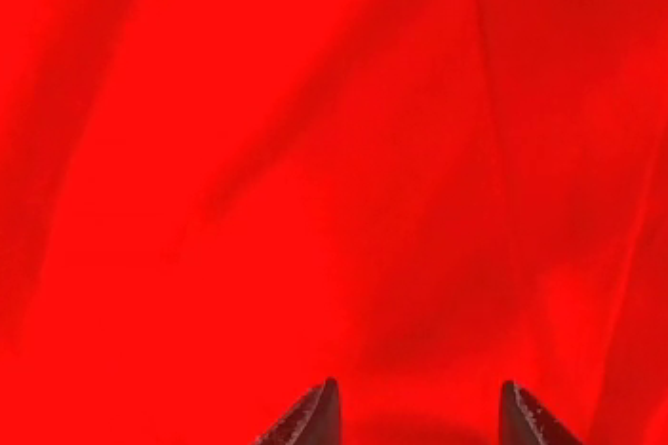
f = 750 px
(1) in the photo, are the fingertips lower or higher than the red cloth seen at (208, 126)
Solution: lower
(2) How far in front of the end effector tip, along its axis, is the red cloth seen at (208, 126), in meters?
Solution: about 0.03 m
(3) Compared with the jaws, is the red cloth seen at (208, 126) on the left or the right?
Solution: left
